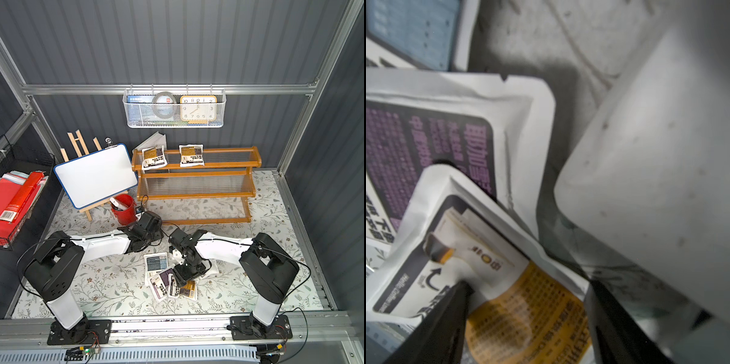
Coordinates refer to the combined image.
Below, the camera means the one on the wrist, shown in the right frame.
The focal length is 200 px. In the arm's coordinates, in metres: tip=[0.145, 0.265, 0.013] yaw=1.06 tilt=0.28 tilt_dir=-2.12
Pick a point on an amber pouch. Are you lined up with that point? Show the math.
Amber pouch: pixel (547, 314)
Spot straight below the gripper: (531, 295)
Error right in the picture ≈ 0.009 m
Error up in the picture ≈ -0.002 m
Picture right, in the arm's axes = (cos(yaw), sin(yaw)) = (cos(1.06), sin(1.06)) = (0.489, 0.872)
Picture up, in the arm's axes = (-sin(yaw), cos(yaw)) = (-0.872, 0.489)
Move = error right · picture right + error up · picture up = 0.009 · (0.489, 0.872) + (-0.002) · (-0.872, 0.489) = (0.006, 0.007) m
Goal = tip + move = (0.145, 0.265) + (0.006, 0.007) = (0.151, 0.272) m
Distance to move = √(0.006² + 0.007²) = 0.009 m
Lined up (within 0.02 m)? 0.009 < 0.02, so yes
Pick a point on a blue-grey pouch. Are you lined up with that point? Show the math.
Blue-grey pouch: pixel (411, 28)
Spot straight below the gripper: (531, 295)
Error right in the picture ≈ -0.034 m
Error up in the picture ≈ 0.097 m
Picture right, in the arm's axes = (cos(yaw), sin(yaw)) = (cos(1.06), sin(1.06)) = (0.489, 0.872)
Picture up, in the arm's axes = (-sin(yaw), cos(yaw)) = (-0.872, 0.489)
Move = error right · picture right + error up · picture up = -0.034 · (0.489, 0.872) + 0.097 · (-0.872, 0.489) = (-0.101, 0.018) m
Goal = tip + move = (0.145, 0.265) + (-0.101, 0.018) = (0.044, 0.283) m
Distance to move = √((-0.101)² + 0.018²) = 0.103 m
Lined up (within 0.02 m)? 0.103 ≥ 0.02, so no
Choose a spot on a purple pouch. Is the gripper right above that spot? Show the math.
Purple pouch: pixel (406, 141)
Spot straight below the gripper: (531, 295)
Error right in the picture ≈ -0.047 m
Error up in the picture ≈ 0.065 m
Picture right, in the arm's axes = (cos(yaw), sin(yaw)) = (cos(1.06), sin(1.06)) = (0.489, 0.872)
Picture up, in the arm's axes = (-sin(yaw), cos(yaw)) = (-0.872, 0.489)
Move = error right · picture right + error up · picture up = -0.047 · (0.489, 0.872) + 0.065 · (-0.872, 0.489) = (-0.080, -0.009) m
Goal = tip + move = (0.145, 0.265) + (-0.080, -0.009) = (0.065, 0.256) m
Distance to move = √((-0.080)² + (-0.009)²) = 0.081 m
Lined up (within 0.02 m)? 0.081 ≥ 0.02, so no
